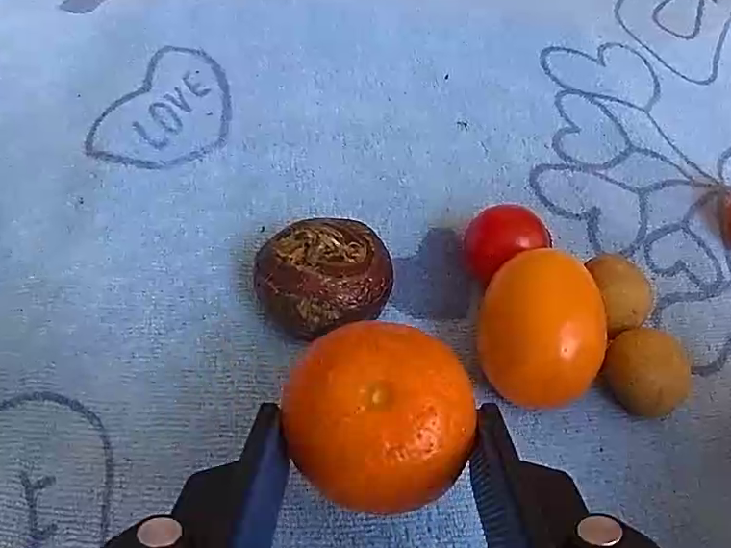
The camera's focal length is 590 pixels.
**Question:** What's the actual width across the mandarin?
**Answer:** 3.7 cm

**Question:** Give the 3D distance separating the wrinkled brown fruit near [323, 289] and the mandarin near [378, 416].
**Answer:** 6.2 cm

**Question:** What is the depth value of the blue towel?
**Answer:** 26.2 cm

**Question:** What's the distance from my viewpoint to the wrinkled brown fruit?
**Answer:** 15.9 cm

